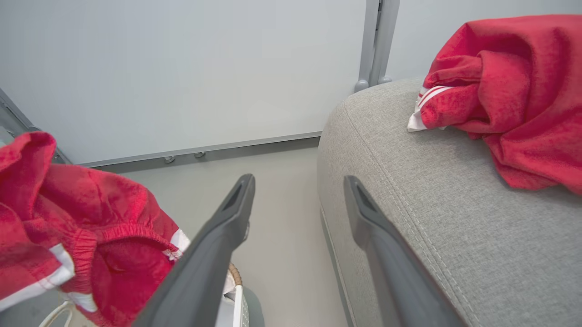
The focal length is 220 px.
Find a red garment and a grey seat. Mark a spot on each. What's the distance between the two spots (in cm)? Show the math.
Red garment: at (508, 60), depth ≈ 16.9 cm
Grey seat: at (492, 234), depth ≈ 16.7 cm
Offset in the image plane ≈ 13.9 cm
Depth offset = 16.9 - 16.7 = 0.2 cm
Total distance = sqrt(offset in the image plane^2 + depth offset^2) = sqrt(13.9^2 + 0.2^2) = 13.9 cm
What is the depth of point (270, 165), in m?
0.754
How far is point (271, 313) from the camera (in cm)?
44.1
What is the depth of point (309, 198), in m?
0.641
